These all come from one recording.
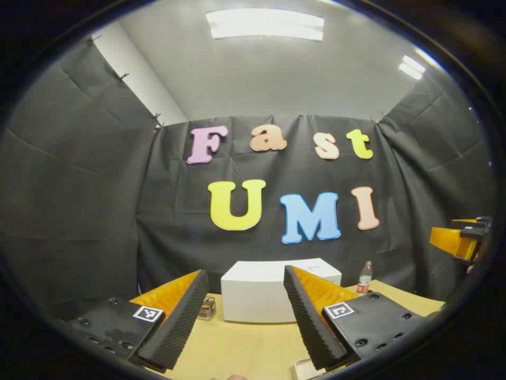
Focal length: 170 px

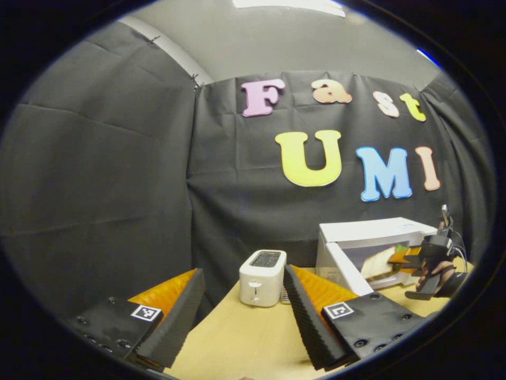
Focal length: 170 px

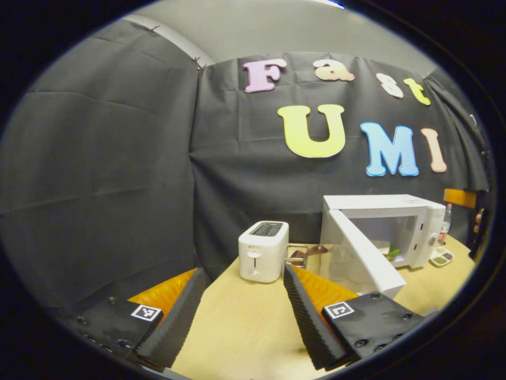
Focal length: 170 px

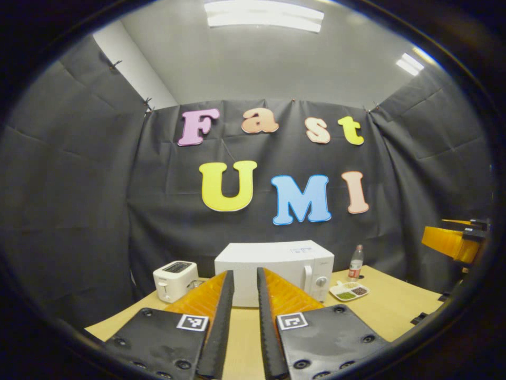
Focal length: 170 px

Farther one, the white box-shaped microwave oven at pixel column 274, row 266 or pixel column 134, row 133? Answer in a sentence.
Of the white box-shaped microwave oven at pixel column 274, row 266 and pixel column 134, row 133, the camera is farther from pixel column 134, row 133.
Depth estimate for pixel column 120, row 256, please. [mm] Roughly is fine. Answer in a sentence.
Measured from the camera, pixel column 120, row 256 is 708 mm away.
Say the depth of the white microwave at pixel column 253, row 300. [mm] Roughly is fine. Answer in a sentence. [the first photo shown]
The camera sees the white microwave at pixel column 253, row 300 at a depth of 495 mm.
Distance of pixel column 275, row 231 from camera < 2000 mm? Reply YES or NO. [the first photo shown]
YES
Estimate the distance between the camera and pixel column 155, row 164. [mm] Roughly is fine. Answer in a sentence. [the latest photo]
Pixel column 155, row 164 lies at roughly 991 mm from the camera.
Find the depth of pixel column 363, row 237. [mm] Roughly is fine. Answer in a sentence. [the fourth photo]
The range from the camera to pixel column 363, row 237 is 920 mm.
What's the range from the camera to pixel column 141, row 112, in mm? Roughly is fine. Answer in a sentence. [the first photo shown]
Relative to the camera, pixel column 141, row 112 sits at a depth of 981 mm.
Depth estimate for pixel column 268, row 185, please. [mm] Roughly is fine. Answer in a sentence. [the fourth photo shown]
Judging by eye, pixel column 268, row 185 is 1010 mm from the camera.
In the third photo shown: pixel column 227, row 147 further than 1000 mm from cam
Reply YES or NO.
NO
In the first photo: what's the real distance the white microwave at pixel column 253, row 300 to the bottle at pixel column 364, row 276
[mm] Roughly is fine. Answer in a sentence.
Measured point to point, the white microwave at pixel column 253, row 300 and the bottle at pixel column 364, row 276 are 556 mm apart.
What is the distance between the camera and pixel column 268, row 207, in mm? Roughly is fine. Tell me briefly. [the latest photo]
The camera depth at pixel column 268, row 207 is 978 mm.
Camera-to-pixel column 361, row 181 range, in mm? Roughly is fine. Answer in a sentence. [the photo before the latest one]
Along the camera's viewing axis, pixel column 361, row 181 is 718 mm out.
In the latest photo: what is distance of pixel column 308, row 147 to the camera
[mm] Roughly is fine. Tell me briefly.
Pixel column 308, row 147 sits 1087 mm from the camera.
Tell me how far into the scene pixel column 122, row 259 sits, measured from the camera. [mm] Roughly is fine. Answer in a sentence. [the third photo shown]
In camera coordinates, pixel column 122, row 259 has a depth of 446 mm.
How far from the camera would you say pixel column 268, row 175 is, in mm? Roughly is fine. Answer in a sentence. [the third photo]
Judging by eye, pixel column 268, row 175 is 819 mm from the camera.
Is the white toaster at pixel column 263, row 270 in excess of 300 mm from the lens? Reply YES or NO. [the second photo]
YES
